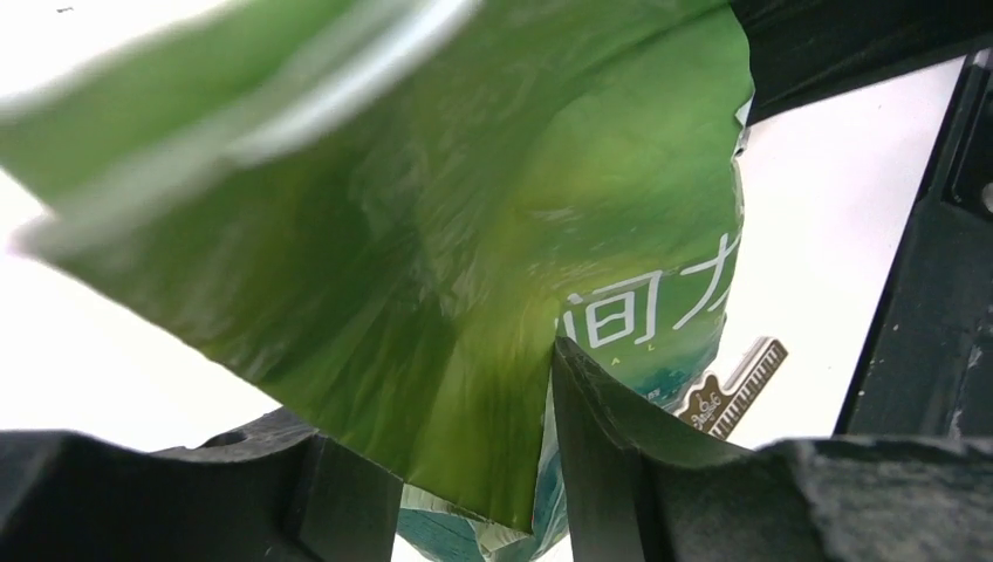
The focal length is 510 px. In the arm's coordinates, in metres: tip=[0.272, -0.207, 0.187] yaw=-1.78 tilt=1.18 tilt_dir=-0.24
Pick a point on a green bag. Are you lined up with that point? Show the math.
Green bag: pixel (370, 186)
Going straight down, the gripper lands at: (487, 343)
Offset right in the picture ≈ -0.021 m
Offset up in the picture ≈ 0.011 m
Picture right, in the arm's axes = (cos(yaw), sin(yaw)) = (cos(-1.78), sin(-1.78)) = (-0.208, -0.978)
Picture up, in the arm's axes = (-sin(yaw), cos(yaw)) = (0.978, -0.208)
Move = offset right × picture right + offset up × picture up = -0.021 × (-0.208, -0.978) + 0.011 × (0.978, -0.208) = (0.015, 0.018) m
Target = tip + move = (0.272, -0.207) + (0.015, 0.018) = (0.287, -0.189) m
Distance to move = √(0.015² + 0.018²) = 0.023 m
Lined up (within 0.02 m)? 0.023 ≥ 0.02, so no
